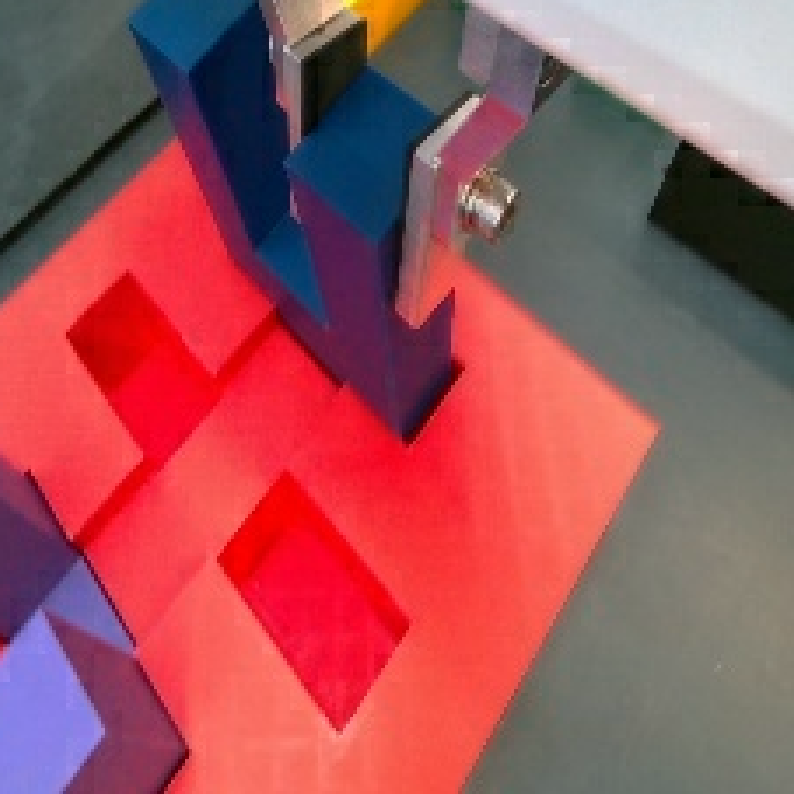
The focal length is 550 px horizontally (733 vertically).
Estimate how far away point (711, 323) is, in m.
0.267
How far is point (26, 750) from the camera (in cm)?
12.0
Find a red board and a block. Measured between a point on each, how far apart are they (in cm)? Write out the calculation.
Red board: at (320, 599), depth ≈ 22.3 cm
Block: at (64, 708), depth ≈ 12.3 cm
Offset across the image ≈ 5.7 cm
Depth offset = 22.3 - 12.3 = 10.0 cm
Distance = √(offset across the image² + depth offset²) = √(5.7² + 10.0²) = 11.5 cm
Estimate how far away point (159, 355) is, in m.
0.274
